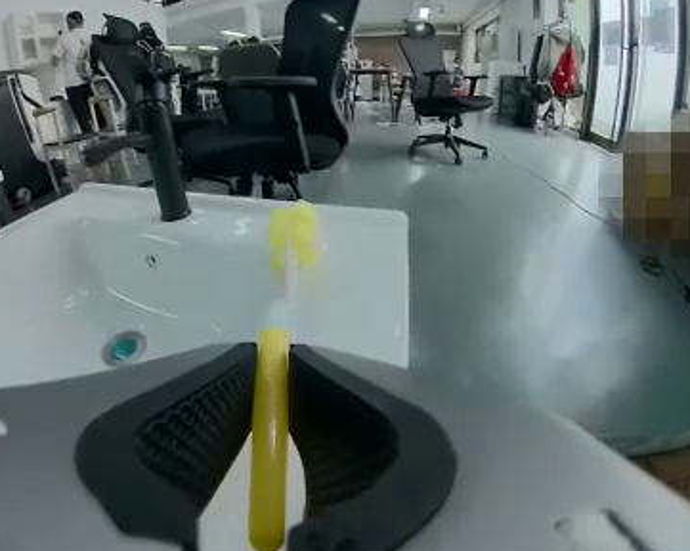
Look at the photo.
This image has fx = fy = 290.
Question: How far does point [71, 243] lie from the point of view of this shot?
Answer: 298 millimetres.

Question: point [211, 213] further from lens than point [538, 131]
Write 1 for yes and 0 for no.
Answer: 0

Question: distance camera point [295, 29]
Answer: 878 millimetres.

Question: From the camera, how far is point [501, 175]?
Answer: 1959 millimetres.

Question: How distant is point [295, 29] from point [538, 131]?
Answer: 3860 millimetres.

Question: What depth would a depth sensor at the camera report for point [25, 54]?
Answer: 1218 millimetres.

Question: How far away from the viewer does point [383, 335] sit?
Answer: 224 millimetres.

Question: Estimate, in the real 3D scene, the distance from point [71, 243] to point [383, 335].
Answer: 426 millimetres.

